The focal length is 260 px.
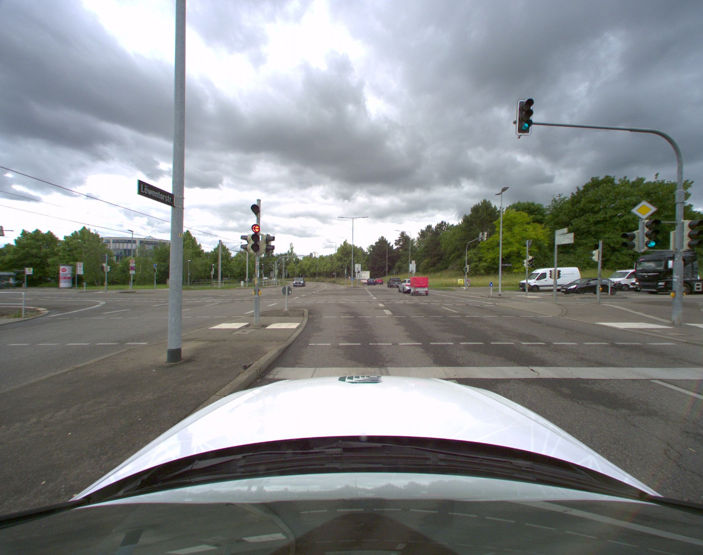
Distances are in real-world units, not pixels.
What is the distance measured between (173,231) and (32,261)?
252 ft

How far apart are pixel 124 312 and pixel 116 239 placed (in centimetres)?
7752

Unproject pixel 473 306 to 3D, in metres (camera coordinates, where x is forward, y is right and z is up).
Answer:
(13.44, 5.97, -1.54)

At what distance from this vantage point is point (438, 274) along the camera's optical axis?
6163 centimetres

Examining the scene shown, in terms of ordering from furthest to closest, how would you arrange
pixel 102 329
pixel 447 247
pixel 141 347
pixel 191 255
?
pixel 447 247 → pixel 191 255 → pixel 102 329 → pixel 141 347

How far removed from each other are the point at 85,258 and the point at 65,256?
37.9 feet

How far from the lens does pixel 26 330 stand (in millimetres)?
7951

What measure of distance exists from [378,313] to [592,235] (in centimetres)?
5068

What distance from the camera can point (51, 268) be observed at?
172 feet

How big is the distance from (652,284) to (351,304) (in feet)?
86.9

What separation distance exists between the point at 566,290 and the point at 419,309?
18774mm

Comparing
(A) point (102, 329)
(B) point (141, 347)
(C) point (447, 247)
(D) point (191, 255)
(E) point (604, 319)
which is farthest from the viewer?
(C) point (447, 247)

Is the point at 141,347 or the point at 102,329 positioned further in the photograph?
the point at 102,329

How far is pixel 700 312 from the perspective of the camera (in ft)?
33.7

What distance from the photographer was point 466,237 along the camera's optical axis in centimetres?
5370

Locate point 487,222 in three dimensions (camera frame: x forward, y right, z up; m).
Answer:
(55.92, 27.85, 11.22)

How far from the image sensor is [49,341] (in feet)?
21.5

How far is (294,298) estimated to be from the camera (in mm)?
19218

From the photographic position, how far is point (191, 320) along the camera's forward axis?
9614 mm

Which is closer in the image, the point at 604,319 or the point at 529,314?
the point at 604,319

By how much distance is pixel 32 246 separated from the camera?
52.0m

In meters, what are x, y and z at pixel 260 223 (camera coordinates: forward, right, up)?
(8.27, -3.01, 1.64)

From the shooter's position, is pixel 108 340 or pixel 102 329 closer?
pixel 108 340
